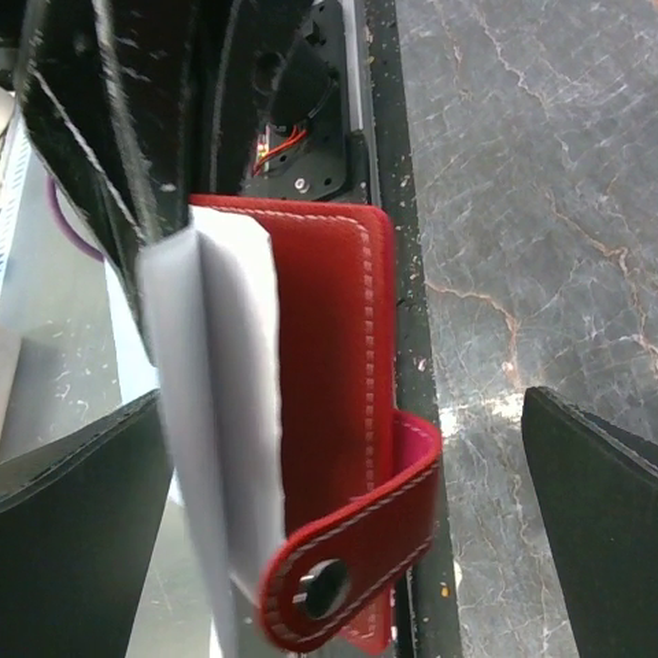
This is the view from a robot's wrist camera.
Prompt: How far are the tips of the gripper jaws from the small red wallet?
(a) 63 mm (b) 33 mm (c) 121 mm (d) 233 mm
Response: b

